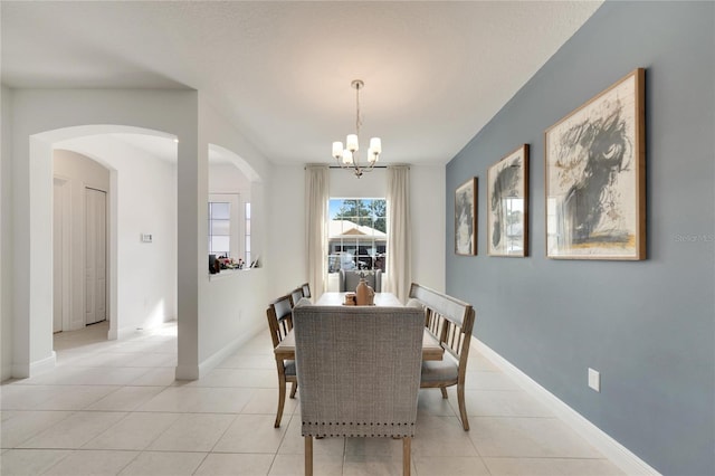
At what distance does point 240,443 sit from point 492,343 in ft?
8.82

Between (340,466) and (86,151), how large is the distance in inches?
173

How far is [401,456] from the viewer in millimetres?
1893

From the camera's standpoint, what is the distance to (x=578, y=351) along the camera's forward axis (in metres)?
2.12

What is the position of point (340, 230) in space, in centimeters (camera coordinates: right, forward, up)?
(-31, 577, 13)

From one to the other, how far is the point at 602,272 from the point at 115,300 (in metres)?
5.29

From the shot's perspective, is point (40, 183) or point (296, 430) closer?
point (296, 430)

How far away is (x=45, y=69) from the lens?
8.82 ft

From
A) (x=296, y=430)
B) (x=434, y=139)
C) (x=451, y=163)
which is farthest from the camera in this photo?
(x=451, y=163)

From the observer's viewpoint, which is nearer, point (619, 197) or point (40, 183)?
point (619, 197)

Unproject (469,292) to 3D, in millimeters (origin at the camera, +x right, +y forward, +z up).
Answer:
(1494, 4332, -721)

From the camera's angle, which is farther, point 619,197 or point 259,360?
point 259,360

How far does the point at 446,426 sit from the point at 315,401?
1.11 meters

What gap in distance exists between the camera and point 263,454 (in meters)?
1.91

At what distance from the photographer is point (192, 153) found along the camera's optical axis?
3012 mm

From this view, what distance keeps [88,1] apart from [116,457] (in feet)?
8.74

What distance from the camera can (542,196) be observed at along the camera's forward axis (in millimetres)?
2557

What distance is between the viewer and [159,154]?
16.7 feet

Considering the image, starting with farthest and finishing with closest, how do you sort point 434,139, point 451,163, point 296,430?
point 451,163
point 434,139
point 296,430

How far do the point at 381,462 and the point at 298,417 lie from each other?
2.49 feet

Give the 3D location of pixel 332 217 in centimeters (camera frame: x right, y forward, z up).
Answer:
(-45, 579, 37)

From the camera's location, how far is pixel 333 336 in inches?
60.1

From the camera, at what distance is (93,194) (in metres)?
5.23
